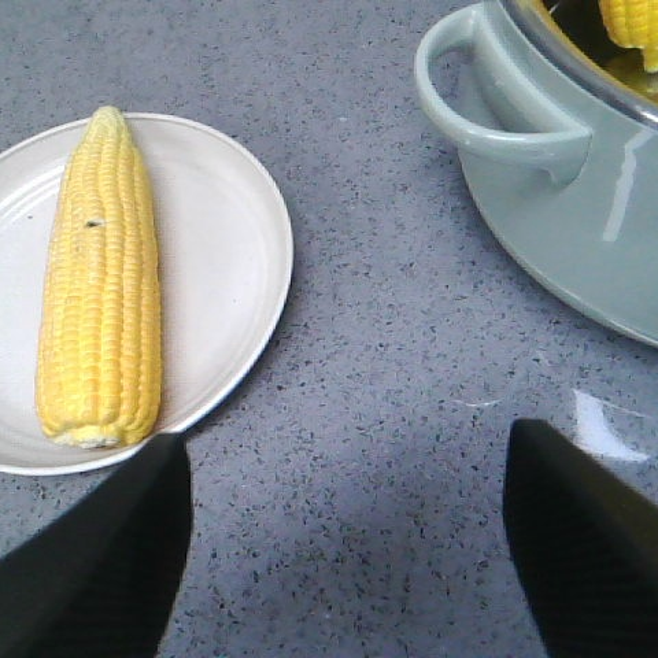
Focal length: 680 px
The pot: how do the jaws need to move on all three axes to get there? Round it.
10 centimeters right / 2 centimeters up / 11 centimeters forward
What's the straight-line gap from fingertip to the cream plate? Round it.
26 centimeters
